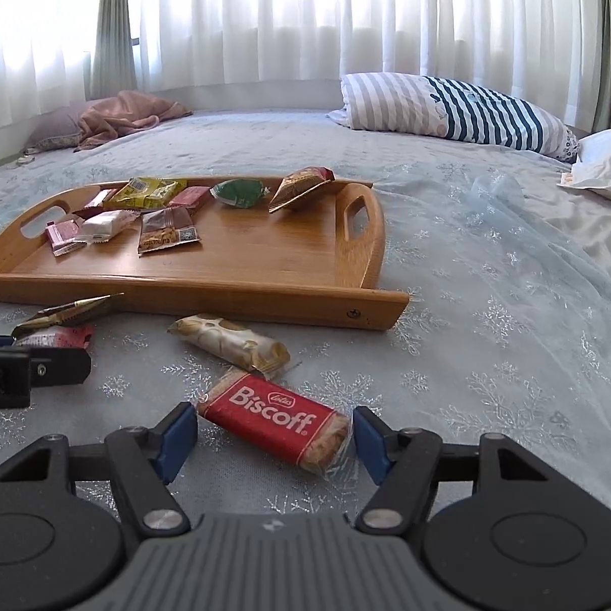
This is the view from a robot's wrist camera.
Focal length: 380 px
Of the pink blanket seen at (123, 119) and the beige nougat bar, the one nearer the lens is the beige nougat bar.
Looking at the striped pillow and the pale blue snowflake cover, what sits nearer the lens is the pale blue snowflake cover.
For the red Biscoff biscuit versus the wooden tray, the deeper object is the wooden tray.
